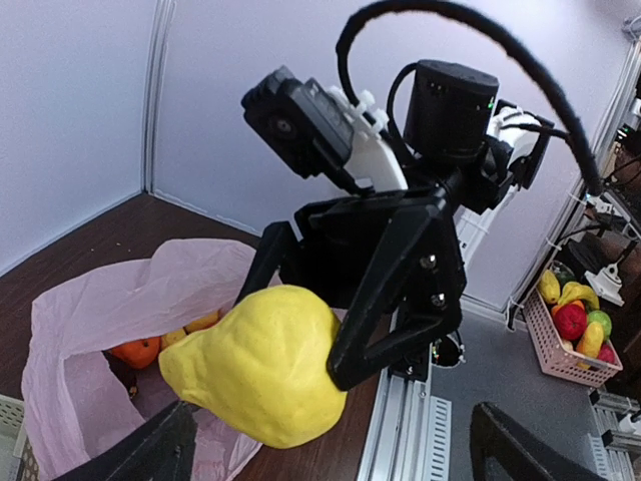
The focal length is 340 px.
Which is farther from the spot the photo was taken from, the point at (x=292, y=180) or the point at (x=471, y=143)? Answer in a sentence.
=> Measured from the camera, the farther of the point at (x=292, y=180) and the point at (x=471, y=143) is the point at (x=292, y=180).
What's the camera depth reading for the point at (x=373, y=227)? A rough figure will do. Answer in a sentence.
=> The point at (x=373, y=227) appears at a camera distance of 7 in.
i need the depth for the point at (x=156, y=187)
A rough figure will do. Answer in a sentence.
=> Measured from the camera, the point at (x=156, y=187) is 34 in away.
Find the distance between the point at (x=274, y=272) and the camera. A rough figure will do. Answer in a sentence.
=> The point at (x=274, y=272) is at a depth of 7 in.
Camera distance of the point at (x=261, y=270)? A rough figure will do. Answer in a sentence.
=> The distance between the lens and the point at (x=261, y=270) is 7 in.
